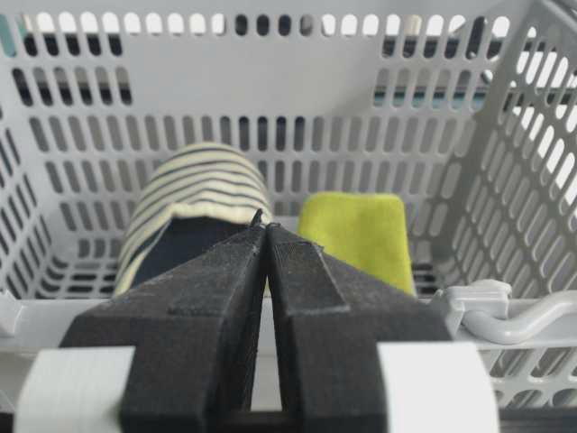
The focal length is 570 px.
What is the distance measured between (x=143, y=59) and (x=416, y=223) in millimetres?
287

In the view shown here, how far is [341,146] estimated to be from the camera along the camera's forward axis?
1.598ft

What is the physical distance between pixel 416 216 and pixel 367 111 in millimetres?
128

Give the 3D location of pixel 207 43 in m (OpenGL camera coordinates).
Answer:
(-0.052, 0.124, -0.420)

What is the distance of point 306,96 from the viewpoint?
453 mm

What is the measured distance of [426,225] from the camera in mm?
548

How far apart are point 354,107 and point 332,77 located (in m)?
0.034

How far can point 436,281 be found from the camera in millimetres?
530

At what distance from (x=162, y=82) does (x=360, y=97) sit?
155 mm

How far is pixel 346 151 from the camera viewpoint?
489 mm

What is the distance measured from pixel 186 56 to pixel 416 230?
27.0 centimetres

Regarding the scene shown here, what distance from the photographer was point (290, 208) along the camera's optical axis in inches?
20.64

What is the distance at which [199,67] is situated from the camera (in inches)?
17.01

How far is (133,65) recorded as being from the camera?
16.85 inches

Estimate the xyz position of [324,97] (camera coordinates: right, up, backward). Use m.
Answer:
(0.036, 0.091, -0.455)

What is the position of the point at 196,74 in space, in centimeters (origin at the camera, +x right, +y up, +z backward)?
(-6.2, 10.5, -43.6)

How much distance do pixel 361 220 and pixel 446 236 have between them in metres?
0.164

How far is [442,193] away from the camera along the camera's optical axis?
1.729 ft
